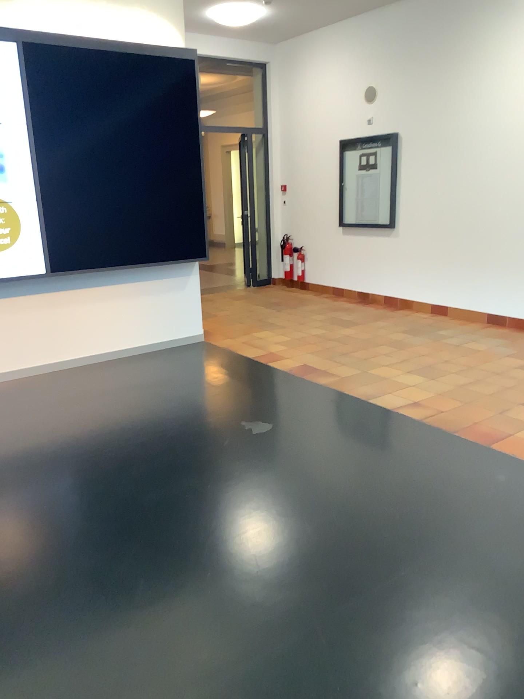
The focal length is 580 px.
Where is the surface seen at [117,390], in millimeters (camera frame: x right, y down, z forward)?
(-1113, 377, 4496)

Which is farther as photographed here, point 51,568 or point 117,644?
point 51,568

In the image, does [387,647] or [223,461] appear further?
[223,461]

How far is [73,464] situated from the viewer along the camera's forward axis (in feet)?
11.0

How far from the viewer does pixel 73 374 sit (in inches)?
193

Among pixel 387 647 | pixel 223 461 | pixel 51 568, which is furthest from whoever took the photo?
pixel 223 461

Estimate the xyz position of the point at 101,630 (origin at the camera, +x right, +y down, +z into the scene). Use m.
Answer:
(-0.57, 1.03, 2.07)

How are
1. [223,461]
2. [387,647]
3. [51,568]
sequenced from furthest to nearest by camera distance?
[223,461] > [51,568] > [387,647]

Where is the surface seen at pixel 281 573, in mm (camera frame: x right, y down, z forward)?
(82, 940, 2354)

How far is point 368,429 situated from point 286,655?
194 centimetres

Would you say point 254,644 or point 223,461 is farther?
point 223,461

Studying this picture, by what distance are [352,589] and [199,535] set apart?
75cm

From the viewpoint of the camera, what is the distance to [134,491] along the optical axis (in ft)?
9.93

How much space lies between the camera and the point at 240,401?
424 centimetres

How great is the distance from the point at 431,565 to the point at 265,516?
2.59 feet

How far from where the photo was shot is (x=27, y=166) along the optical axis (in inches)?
182

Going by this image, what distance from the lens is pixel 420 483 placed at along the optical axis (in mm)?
3023

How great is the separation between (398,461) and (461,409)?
96 centimetres

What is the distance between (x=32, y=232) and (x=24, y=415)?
5.13ft

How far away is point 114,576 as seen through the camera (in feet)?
7.77

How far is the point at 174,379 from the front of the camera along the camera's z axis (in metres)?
4.69

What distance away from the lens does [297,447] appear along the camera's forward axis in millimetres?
3486

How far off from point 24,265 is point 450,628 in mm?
4014
